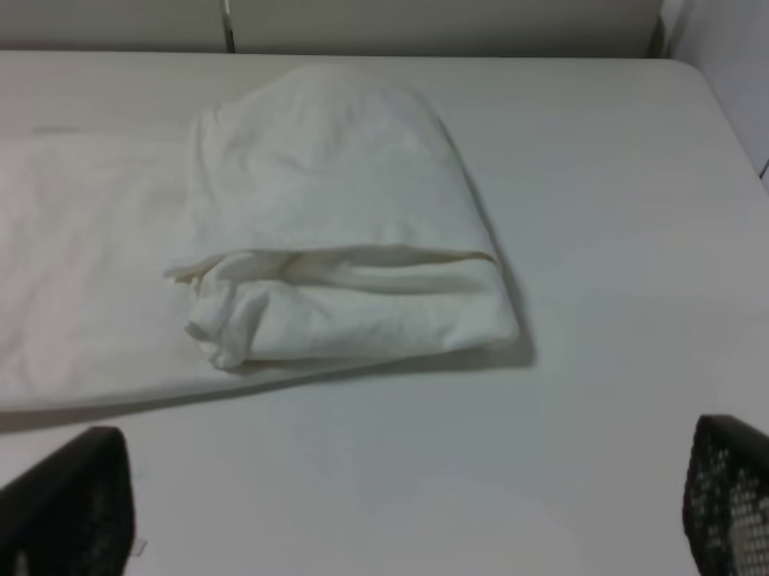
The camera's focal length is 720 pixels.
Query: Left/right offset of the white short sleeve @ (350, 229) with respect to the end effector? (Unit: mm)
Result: Left 25 mm.
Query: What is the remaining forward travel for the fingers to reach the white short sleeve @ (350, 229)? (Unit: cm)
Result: 37 cm.
